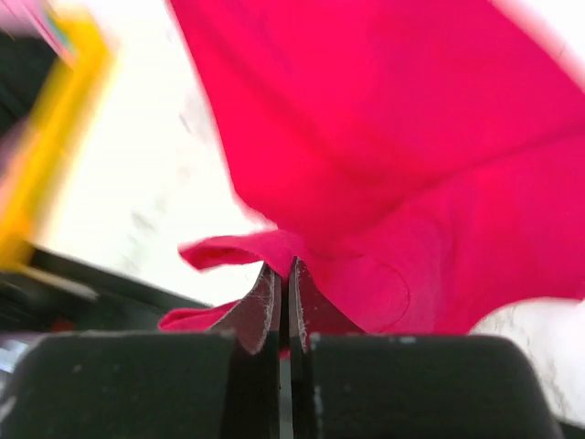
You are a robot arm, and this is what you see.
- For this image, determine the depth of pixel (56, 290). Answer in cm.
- 46.0 centimetres.
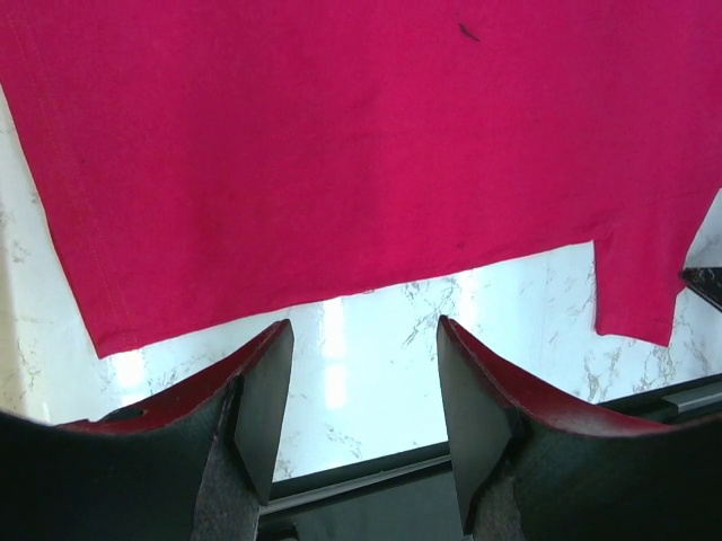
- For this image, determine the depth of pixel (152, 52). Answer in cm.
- 24.3 centimetres.
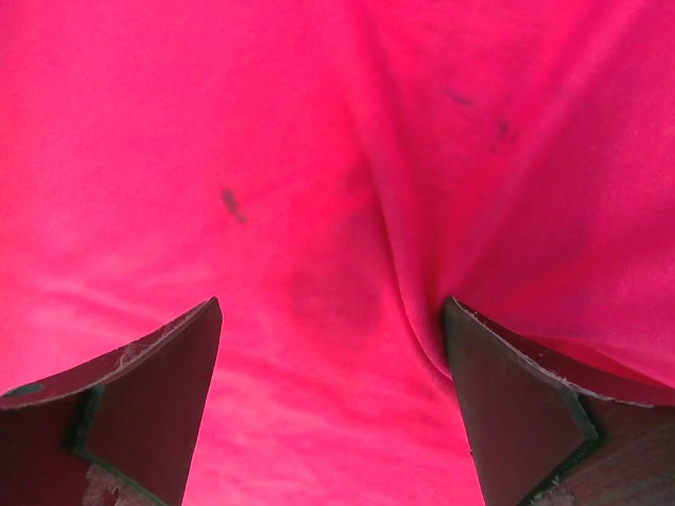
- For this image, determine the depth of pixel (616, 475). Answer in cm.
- 6.1 centimetres.
